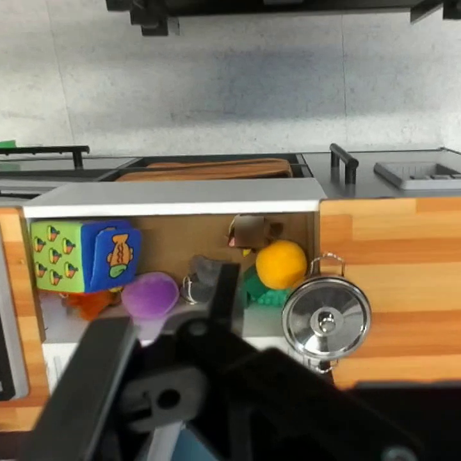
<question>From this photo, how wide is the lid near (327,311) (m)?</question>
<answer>about 0.093 meters</answer>
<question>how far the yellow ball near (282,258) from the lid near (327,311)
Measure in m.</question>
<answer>about 0.104 meters</answer>
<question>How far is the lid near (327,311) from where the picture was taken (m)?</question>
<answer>about 0.515 meters</answer>
